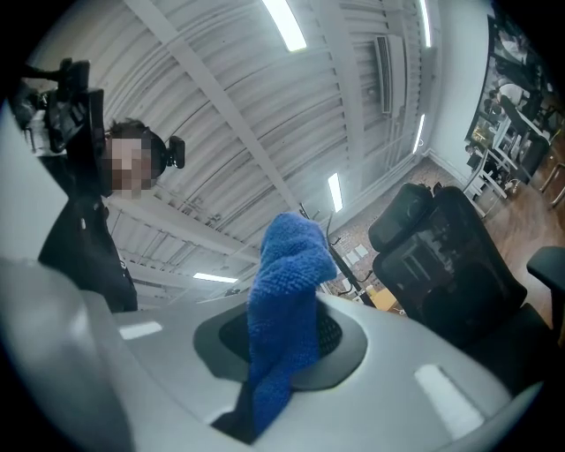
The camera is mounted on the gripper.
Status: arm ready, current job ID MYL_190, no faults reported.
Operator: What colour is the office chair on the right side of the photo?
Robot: The office chair is black.
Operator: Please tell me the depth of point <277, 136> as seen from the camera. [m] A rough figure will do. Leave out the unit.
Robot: 1.7
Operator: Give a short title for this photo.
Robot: Wrist view of a busy workshop
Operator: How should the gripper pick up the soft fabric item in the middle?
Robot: Pinch a fold gently, then lift.
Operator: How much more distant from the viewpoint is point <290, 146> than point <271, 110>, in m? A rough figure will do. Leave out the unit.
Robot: 0.5
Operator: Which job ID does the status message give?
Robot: The job ID is MYL_190.
